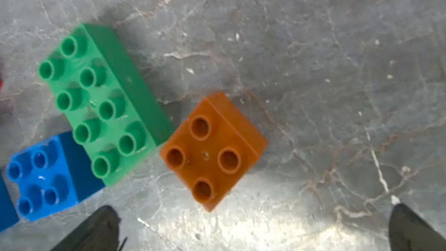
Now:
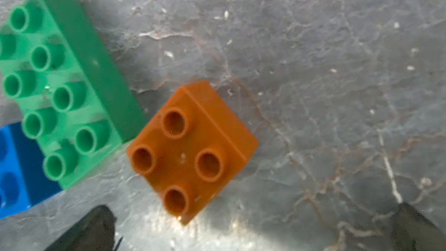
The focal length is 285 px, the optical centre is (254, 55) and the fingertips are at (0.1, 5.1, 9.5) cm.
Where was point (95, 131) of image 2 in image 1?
[134, 136]
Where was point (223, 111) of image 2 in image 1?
[238, 117]
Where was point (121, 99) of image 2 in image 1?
[152, 109]
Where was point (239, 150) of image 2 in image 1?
[252, 148]
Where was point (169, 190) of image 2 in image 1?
[197, 181]
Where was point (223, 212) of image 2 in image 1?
[239, 203]
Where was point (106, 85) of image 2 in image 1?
[139, 98]
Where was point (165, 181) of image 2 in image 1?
[193, 174]
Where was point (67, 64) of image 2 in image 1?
[108, 82]
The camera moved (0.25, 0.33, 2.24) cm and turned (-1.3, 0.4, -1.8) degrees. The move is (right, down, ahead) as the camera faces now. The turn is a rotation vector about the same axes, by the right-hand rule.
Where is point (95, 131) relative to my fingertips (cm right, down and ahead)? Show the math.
Same point in image 1: (134, 136)
Lens distortion: small
With the camera's turn undone = (134, 136) rotated by (1.3, -0.4, 1.8) degrees = (130, 125)
Disparity in x = 130 − 95 = 35 px
Pixels from centre = 130 − 254 = -124 px
Depth = (focal length × move right − pixels from centre × move ahead) / disparity = (285 × 0.25 − (-124) × 2.24) / 35 = (71.25 − (-277.76)) / 35 = 349.01 / 35 = 10.0 cm
Right of the camera ≈ -5.5 cm
Down from the camera ≈ 2.4 cm
From the fingertips = (right, down, depth) − fingertips = (-5.5, 2.4, 10.0) − (0.1, 5.1, 9.5) = (-5.6, -2.7, 0.5) cm
Between the fingers? no
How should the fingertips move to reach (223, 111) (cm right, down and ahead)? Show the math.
Same point in image 1: (238, 117)
Lens distortion: small, but non-square pixels can throw off triangulation
Depth by eye ≈ 10.1 cm
Right of the camera ≈ -1.1 cm
Down from the camera ≈ 1.8 cm
From the fingertips = (right, down, depth) − fingertips = (-1.1, 1.8, 10.1) − (0.1, 5.1, 9.5) = (-1.2, -3.3, 0.6) cm
Between the fingers? no
